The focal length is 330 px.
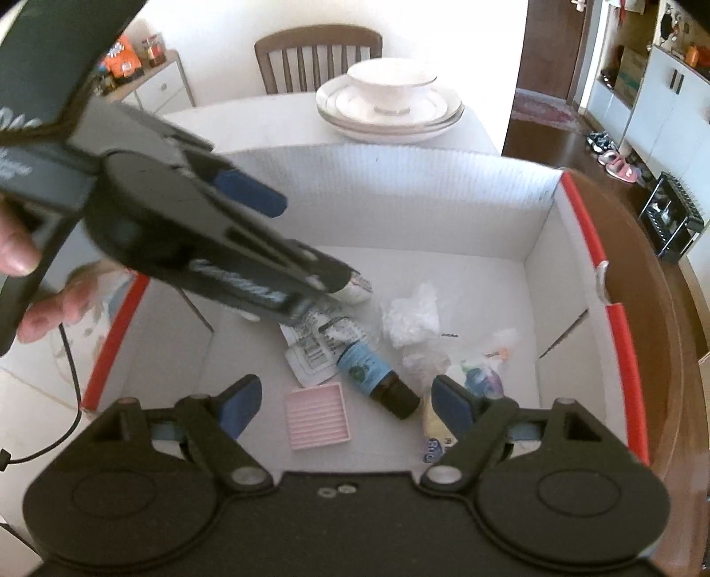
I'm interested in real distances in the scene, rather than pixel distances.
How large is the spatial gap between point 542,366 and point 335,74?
1105 millimetres

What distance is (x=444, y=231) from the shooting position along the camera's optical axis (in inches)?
10.22

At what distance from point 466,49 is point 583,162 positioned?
49.63 inches

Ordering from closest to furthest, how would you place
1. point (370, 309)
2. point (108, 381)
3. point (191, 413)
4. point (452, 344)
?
point (191, 413) < point (108, 381) < point (452, 344) < point (370, 309)

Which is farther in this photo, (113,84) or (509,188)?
(113,84)

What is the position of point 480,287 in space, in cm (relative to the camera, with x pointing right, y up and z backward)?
(10.8, 1.3, -26.1)

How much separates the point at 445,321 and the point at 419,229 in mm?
78

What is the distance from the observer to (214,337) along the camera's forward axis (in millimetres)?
252

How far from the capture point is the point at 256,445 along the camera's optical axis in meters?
0.204

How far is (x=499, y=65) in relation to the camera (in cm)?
82.7

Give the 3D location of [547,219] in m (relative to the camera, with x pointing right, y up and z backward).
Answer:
(0.155, 0.066, -0.222)

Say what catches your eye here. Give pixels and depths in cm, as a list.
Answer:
- box (391,195): 23.9 cm

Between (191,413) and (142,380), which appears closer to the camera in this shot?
(191,413)

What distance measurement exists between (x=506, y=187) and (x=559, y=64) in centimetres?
274.8

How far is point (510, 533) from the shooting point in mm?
38

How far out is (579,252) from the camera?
0.171m

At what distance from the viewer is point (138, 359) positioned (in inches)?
6.36

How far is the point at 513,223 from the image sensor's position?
0.238 m
